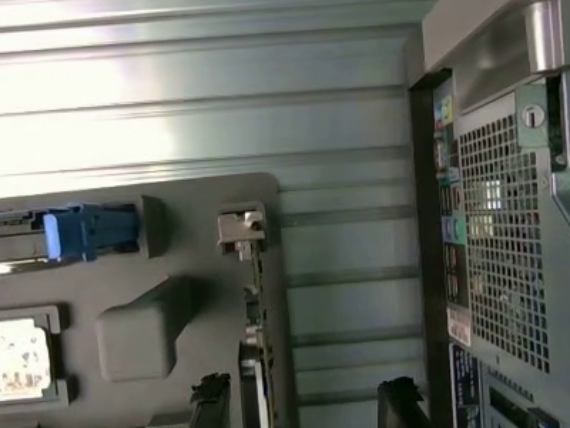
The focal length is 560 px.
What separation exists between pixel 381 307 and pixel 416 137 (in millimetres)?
112

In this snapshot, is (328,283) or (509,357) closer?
(509,357)

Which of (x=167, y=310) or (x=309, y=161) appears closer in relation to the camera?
(x=167, y=310)

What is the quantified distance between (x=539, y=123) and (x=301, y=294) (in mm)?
195

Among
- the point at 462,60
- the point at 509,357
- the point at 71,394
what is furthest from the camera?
the point at 71,394

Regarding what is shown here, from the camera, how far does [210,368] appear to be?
36.1 cm

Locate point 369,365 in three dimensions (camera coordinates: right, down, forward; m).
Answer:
(0.056, 0.100, 0.369)

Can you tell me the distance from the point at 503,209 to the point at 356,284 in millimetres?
128

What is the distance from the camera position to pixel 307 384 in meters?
0.368

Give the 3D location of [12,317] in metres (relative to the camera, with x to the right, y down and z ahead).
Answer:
(-0.169, 0.064, 0.341)

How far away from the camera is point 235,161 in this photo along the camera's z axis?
367 mm

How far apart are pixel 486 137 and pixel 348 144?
108 millimetres

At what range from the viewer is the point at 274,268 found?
363 mm

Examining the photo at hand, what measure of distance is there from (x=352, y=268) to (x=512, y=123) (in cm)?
15.1

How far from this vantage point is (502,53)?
24.6 centimetres

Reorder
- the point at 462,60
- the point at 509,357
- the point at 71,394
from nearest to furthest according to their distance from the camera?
the point at 509,357 < the point at 462,60 < the point at 71,394

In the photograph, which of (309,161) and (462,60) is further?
(309,161)

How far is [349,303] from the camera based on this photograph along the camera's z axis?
36.9cm

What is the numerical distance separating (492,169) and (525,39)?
0.073 meters

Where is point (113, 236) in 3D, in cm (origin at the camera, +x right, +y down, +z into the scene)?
(-8.3, 1.1, 27.0)

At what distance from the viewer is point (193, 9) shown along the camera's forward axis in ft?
1.199

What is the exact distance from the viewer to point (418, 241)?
355 millimetres

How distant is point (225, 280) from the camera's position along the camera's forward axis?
1.186ft
